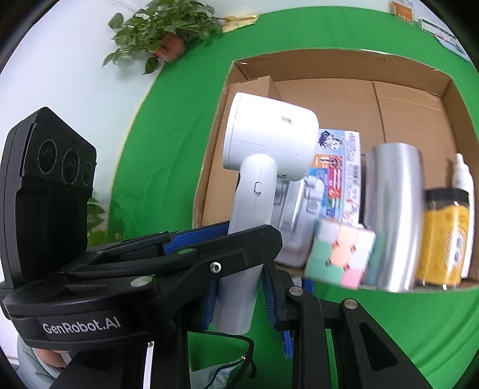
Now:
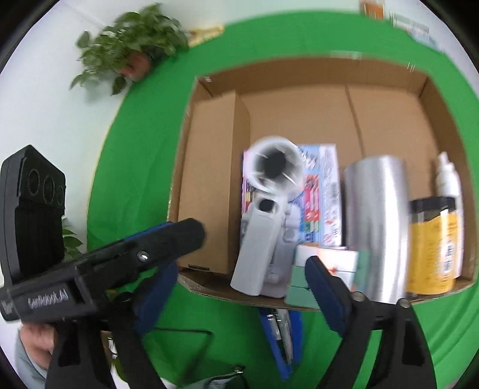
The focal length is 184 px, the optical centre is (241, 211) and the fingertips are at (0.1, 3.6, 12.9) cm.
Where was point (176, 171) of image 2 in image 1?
[210, 142]
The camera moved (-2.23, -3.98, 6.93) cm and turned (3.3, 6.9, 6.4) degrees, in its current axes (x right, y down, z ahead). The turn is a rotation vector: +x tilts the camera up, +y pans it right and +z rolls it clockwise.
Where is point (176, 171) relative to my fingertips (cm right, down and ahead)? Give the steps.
Same point in image 1: (210, 142)
Lens distortion: too large to triangulate
Estimated depth ≈ 22.8 cm
Right of the camera ≈ -8.5 cm
Down from the camera ≈ -5.4 cm
From the fingertips = (right, down, depth) − fingertips = (-8.5, -5.4, 22.8) − (0.1, 3.6, 12.9) = (-8.6, -9.0, 9.9) cm
Would the fingertips close on that exact spot? no
